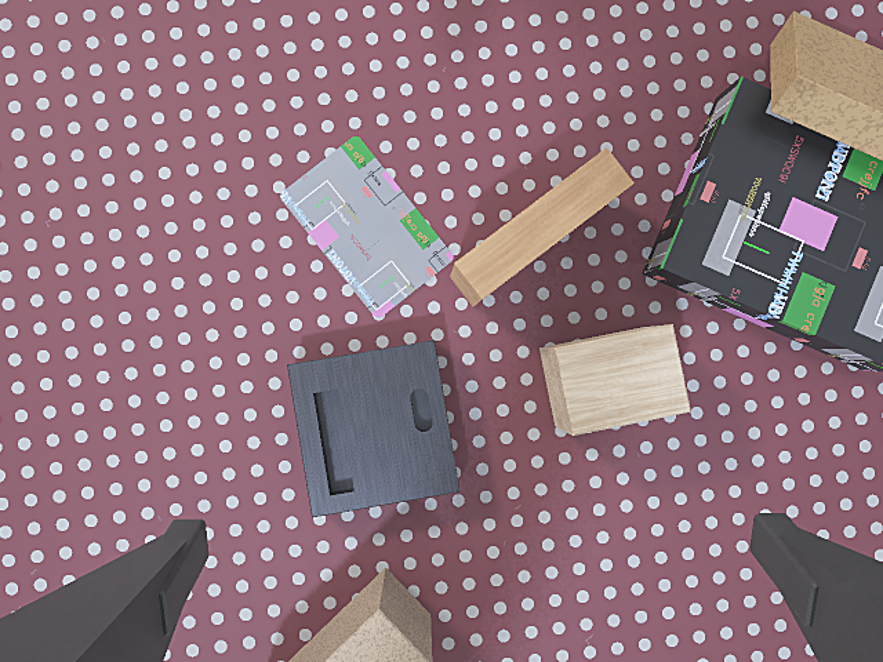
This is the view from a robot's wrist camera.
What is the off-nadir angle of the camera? 2°
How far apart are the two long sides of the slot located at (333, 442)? 0.013 metres
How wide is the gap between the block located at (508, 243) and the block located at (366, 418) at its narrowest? 0.028 metres
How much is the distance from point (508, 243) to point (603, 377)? 0.078 metres
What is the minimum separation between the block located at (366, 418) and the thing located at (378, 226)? 0.017 metres
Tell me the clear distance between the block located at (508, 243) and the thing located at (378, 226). 0.005 metres
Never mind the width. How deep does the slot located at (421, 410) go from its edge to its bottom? 0.008 metres
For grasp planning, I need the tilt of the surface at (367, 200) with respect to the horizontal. 0°
